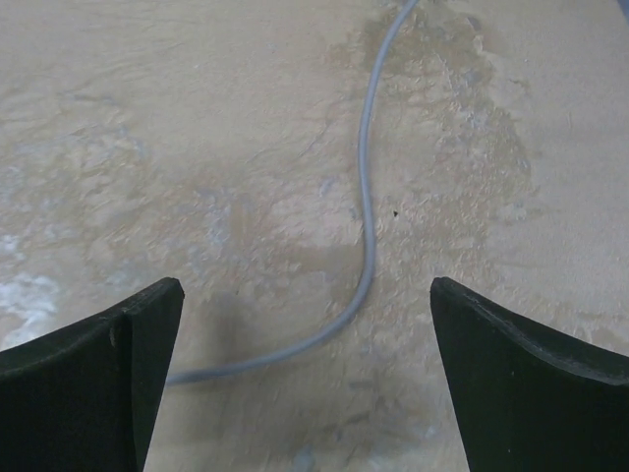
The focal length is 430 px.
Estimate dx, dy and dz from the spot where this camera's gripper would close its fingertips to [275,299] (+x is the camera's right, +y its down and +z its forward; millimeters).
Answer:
(-13, 9, 30)

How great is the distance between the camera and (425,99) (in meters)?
0.229

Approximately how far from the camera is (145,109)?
200 mm

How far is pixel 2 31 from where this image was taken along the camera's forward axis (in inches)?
7.95

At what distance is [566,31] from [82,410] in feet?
1.045

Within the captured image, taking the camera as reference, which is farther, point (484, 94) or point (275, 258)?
point (484, 94)

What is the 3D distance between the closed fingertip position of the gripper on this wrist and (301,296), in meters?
0.033

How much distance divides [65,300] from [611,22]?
35.3 centimetres

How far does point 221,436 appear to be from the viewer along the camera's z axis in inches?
6.20

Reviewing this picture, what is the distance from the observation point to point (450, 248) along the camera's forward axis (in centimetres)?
20.1

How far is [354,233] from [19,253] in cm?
14.0

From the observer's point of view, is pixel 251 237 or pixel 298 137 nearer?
pixel 251 237

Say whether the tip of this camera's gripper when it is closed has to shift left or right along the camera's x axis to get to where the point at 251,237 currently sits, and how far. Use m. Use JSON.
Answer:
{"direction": "left", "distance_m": 0.024}

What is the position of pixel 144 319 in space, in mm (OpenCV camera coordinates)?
(-46, 23, 115)

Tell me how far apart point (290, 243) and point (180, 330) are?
0.192 feet

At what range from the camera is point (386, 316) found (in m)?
0.184

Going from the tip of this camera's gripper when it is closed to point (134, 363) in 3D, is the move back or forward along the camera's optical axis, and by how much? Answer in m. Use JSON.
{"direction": "back", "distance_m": 0.042}

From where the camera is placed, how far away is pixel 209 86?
21.0 centimetres

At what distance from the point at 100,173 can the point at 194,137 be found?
0.044 metres

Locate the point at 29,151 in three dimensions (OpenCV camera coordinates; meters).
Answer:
(-0.124, -0.037, 0.184)

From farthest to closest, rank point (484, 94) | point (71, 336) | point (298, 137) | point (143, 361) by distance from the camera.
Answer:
1. point (484, 94)
2. point (298, 137)
3. point (143, 361)
4. point (71, 336)

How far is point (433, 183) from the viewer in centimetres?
21.2

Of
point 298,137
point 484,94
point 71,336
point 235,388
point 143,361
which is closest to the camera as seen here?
point 71,336

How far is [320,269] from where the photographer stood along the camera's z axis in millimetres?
187

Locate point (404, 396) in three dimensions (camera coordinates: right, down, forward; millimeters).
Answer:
(37, 66, 174)

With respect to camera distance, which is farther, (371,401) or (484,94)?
(484,94)

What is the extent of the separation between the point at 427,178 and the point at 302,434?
131mm
